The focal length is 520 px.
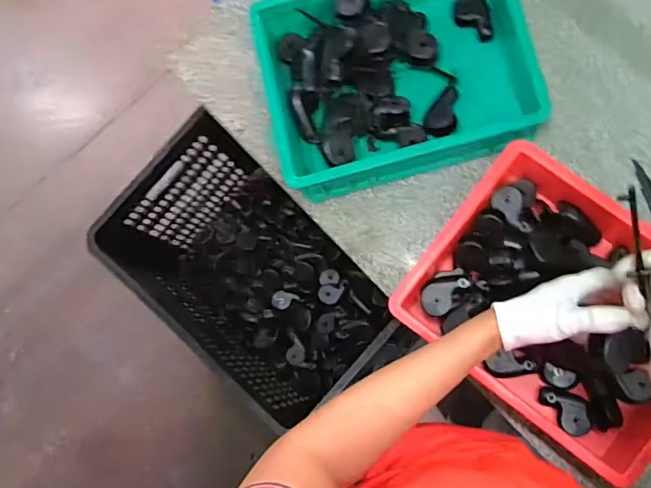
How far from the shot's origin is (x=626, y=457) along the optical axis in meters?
0.545

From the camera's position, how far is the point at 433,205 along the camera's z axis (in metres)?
0.711

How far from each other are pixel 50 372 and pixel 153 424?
12.71 inches

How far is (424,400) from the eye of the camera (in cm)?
44.9

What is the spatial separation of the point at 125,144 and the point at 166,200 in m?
0.803

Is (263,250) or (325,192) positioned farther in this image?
(263,250)

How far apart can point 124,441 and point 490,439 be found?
1.377 m

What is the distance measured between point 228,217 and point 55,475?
959mm

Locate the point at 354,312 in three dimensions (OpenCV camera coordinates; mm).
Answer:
(61, 140, 1042)

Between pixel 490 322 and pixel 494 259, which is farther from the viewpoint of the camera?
pixel 494 259

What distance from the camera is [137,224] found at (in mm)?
1077

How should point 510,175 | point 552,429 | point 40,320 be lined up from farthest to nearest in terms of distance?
point 40,320
point 510,175
point 552,429

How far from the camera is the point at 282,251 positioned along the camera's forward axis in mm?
1093

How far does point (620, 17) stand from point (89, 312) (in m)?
1.530

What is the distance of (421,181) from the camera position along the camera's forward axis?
2.380ft

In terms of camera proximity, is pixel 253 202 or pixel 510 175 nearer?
pixel 510 175

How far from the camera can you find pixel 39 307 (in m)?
1.670

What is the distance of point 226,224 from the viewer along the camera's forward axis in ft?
3.985

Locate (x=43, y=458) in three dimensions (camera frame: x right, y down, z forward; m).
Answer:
(-0.788, 0.615, 1.548)

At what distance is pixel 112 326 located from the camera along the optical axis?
1639 mm

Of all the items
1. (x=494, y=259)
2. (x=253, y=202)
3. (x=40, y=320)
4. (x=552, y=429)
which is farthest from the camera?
(x=40, y=320)

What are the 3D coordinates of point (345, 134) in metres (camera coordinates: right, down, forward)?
(0.030, -0.141, 0.709)

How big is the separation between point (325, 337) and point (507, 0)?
24.96 inches
